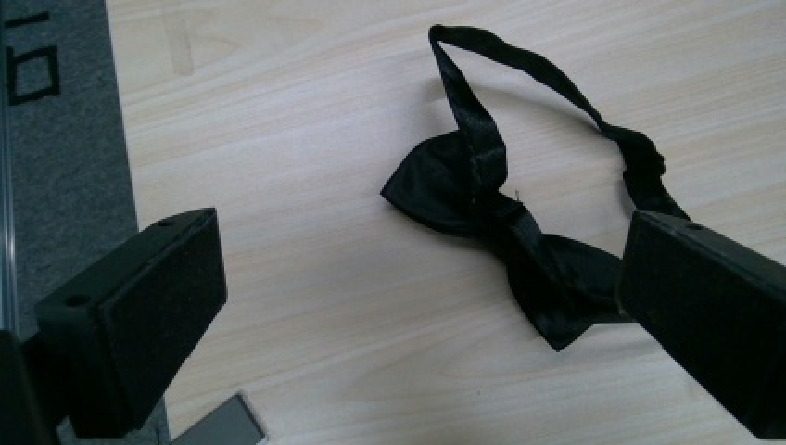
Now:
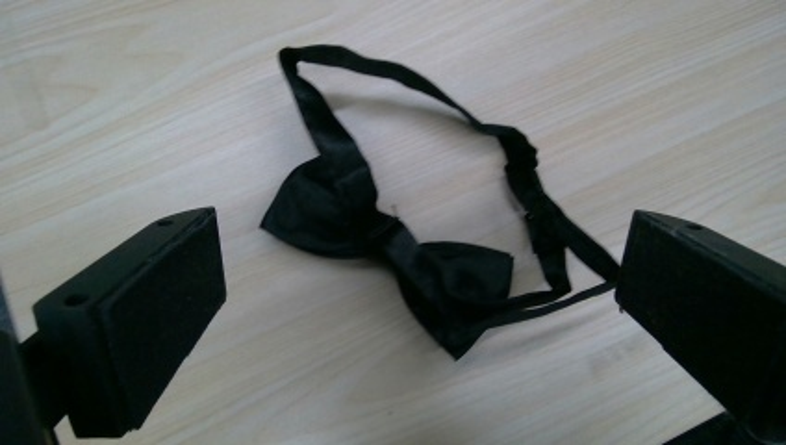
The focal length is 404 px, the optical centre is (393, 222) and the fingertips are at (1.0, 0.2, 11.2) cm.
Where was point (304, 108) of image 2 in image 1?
[449, 84]
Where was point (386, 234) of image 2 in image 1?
[511, 216]
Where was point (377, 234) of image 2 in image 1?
[503, 214]
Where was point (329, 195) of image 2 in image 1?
[449, 173]
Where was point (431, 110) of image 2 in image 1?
[553, 107]
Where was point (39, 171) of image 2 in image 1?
[179, 113]
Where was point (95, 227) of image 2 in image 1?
[223, 170]
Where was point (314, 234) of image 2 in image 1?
[431, 208]
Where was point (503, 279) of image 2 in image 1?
[610, 279]
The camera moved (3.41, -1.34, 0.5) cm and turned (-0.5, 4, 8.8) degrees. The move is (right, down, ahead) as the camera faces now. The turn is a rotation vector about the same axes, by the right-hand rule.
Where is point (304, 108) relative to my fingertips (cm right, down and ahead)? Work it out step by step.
Match in image 1: (449, 84)
Lens distortion: small
With the camera's turn undone = (449, 84) rotated by (0.5, -4, -8.8) degrees = (399, 76)
Parallax in x = 399 - 304 = 95 px
Pixels from centre = 399 - 393 = 6 px
Depth = (focal length * move right - pixels from centre * move ahead) / parallax = (404 * 3.41 - 6 * 0.5) / 95 = (1377.64 - 3) / 95 = 1374.64 / 95 = 14.5 cm
Right of the camera = (x - centre x) * depth / focal length = (304 - 393) * 14.5 / 404 = -3.2 cm
Down from the camera = (y - centre y) * depth / focal length = (108 - 222) * 14.5 / 404 = -4.1 cm
From the fingertips = (right, down, depth) - fingertips = (-3.2, -4.1, 14.5) - (1.0, 0.2, 11.2) = (-4.2, -4.3, 3.3) cm
Would closing now pinch that exact spot? no
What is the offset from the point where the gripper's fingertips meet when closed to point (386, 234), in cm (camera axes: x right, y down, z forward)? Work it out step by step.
Match in image 1: (511, 216)
Lens distortion: small
With the camera's turn undone = (511, 216) rotated by (0.5, -4, -8.8) degrees = (479, 197)
Parallax in x = 479 - 386 = 93 px
Pixels from centre = 479 - 393 = 86 px
Depth = (focal length * move right - pixels from centre * move ahead) / parallax = (404 * 3.41 - 86 * 0.5) / 93 = (1377.64 - 43) / 93 = 1334.64 / 93 = 14.4 cm
Right of the camera = (x - centre x) * depth / focal length = (386 - 393) * 14.4 / 404 = -0.2 cm
Down from the camera = (y - centre y) * depth / focal length = (234 - 222) * 14.4 / 404 = 0.4 cm
From the fingertips = (right, down, depth) - fingertips = (-0.2, 0.4, 14.4) - (1.0, 0.2, 11.2) = (-1.2, 0.2, 3.2) cm
Would closing now pinch that exact spot? no
